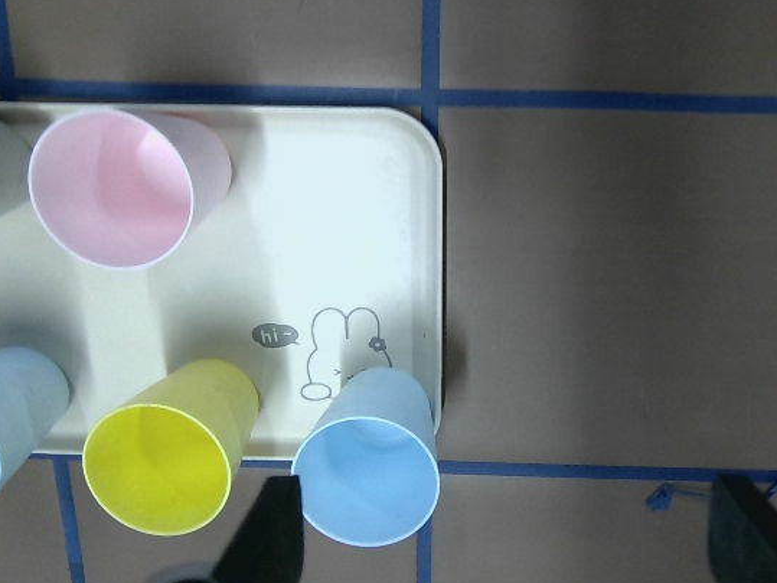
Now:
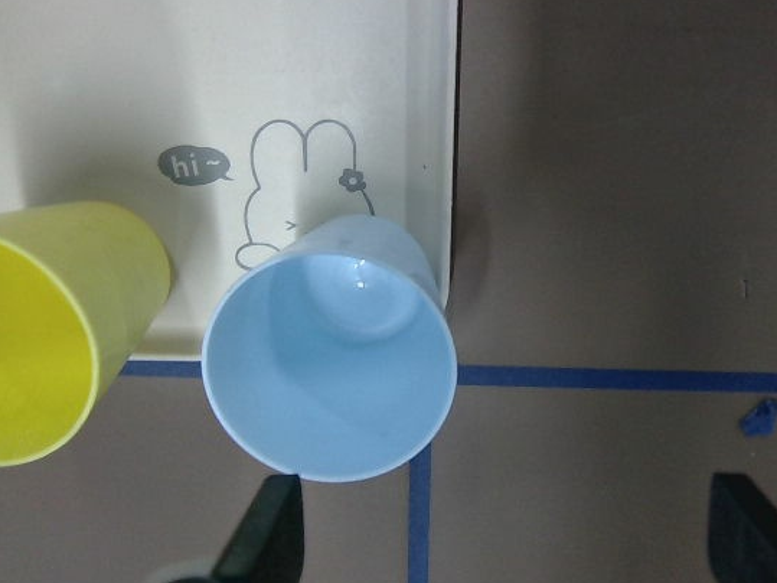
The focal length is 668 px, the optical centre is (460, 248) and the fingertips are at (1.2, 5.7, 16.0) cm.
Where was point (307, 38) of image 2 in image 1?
[349, 260]
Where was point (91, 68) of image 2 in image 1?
[211, 279]
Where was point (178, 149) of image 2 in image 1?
[264, 325]
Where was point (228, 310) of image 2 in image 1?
[309, 445]
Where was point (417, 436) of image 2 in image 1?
[417, 521]
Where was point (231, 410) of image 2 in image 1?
[306, 501]
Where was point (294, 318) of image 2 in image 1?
[341, 436]
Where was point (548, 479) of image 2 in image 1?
[513, 539]
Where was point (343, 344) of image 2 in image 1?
[372, 449]
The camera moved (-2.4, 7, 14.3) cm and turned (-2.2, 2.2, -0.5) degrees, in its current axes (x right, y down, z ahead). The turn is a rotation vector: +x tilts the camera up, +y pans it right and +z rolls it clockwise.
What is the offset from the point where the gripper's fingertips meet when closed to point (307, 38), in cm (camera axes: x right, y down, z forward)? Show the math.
Match in image 1: (349, 260)
Lens distortion: small
With the camera's turn undone = (349, 260) rotated by (2.2, -2.2, 0.5) degrees = (322, 233)
Parallax in y = 233 - 38 = 195 px
Pixels from centre = 233 - 248 = -15 px
Depth = (focal length × move down - pixels from centre × move ahead) / parallax = (668 × 7 - (-15) × 14.3) / 195 = (4676 - (-214.5)) / 195 = 4890.5 / 195 = 25.1 cm
Right of the camera = (x - centre x) × depth / focal length = (307 - 460) × 25.1 / 668 = -5.7 cm
Down from the camera = (y - centre y) × depth / focal length = (38 - 248) × 25.1 / 668 = -7.9 cm
Offset = (right, down, depth) - fingertips = (-5.7, -7.9, 25.1) - (1.2, 5.7, 16.0) = (-6.9, -13.6, 9.1) cm
Between the fingers? no
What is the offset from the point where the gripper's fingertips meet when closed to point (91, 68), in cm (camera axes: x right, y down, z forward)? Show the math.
Match in image 1: (211, 279)
Lens distortion: small
With the camera's turn undone = (211, 279) rotated by (2.2, -2.2, 0.5) degrees = (181, 251)
Parallax in y = 251 - 68 = 183 px
Pixels from centre = 251 - 248 = 3 px
Depth = (focal length × move down - pixels from centre × move ahead) / parallax = (668 × 7 - 3 × 14.3) / 183 = (4676 - 42.9) / 183 = 4633.1 / 183 = 25.3 cm
Right of the camera = (x - centre x) × depth / focal length = (91 - 460) × 25.3 / 668 = -14.0 cm
Down from the camera = (y - centre y) × depth / focal length = (68 - 248) × 25.3 / 668 = -6.8 cm
Offset = (right, down, depth) - fingertips = (-14.0, -6.8, 25.3) - (1.2, 5.7, 16.0) = (-15.2, -12.5, 9.3) cm
Between the fingers? no
